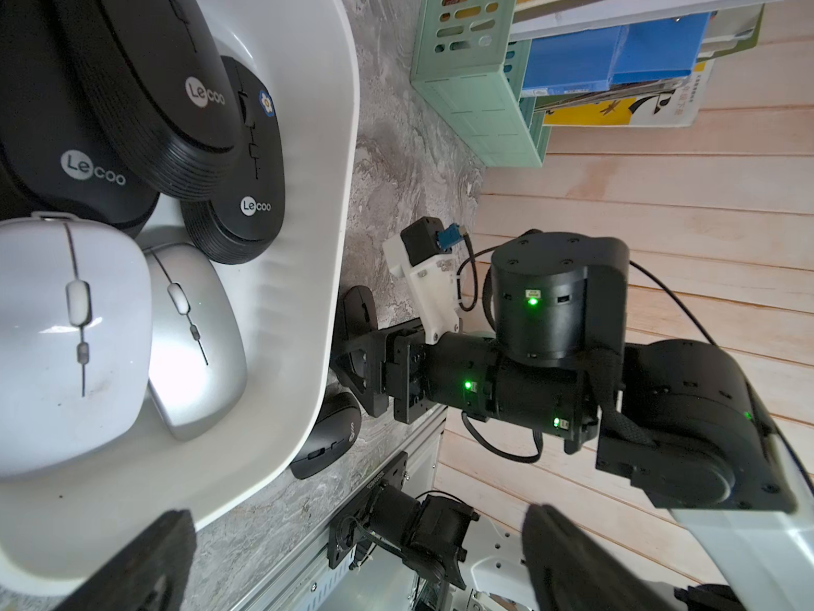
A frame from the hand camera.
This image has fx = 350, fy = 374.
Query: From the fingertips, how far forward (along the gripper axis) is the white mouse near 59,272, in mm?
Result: 48 millimetres
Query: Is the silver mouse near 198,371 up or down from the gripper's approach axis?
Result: down
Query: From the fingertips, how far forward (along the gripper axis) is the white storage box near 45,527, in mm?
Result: 22 millimetres
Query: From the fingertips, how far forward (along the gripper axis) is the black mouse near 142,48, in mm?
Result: 83 millimetres
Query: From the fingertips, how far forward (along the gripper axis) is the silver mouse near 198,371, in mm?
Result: 98 millimetres
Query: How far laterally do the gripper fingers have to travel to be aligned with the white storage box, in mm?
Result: left by 116 millimetres
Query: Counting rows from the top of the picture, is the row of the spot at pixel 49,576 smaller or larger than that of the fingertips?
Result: larger
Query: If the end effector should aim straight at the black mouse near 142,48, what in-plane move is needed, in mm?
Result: left by 73 millimetres; up by 111 millimetres
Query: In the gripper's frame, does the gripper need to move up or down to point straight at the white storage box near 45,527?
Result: down
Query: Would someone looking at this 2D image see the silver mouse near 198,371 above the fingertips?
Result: yes
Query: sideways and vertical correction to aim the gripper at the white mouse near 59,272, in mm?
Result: left by 99 millimetres; up by 49 millimetres
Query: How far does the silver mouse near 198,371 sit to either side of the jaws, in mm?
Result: left by 87 millimetres
